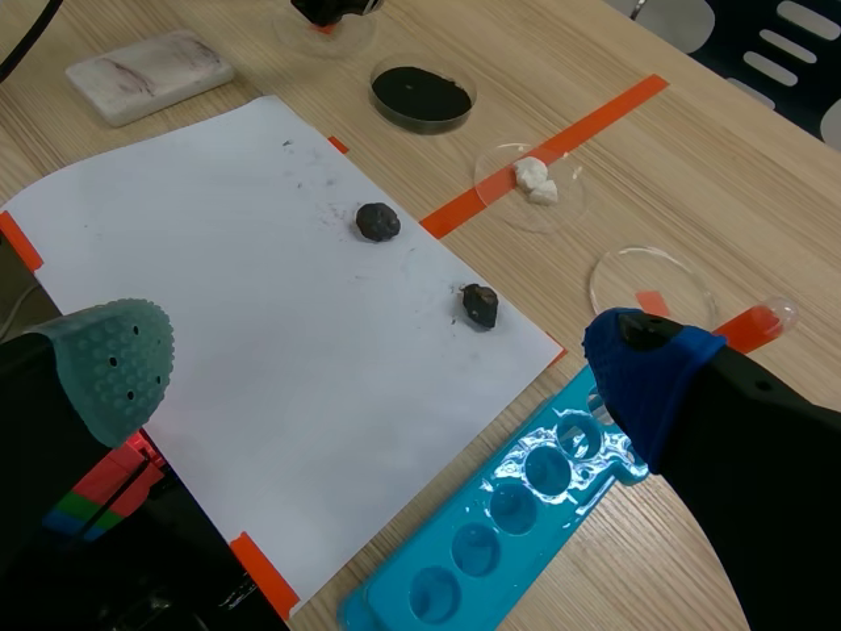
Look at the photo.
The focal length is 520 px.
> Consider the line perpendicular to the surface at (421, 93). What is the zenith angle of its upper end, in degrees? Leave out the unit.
1
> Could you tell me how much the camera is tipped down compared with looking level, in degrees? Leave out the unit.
60
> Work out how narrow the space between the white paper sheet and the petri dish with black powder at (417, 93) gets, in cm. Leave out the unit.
5
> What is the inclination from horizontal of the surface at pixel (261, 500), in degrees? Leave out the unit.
0
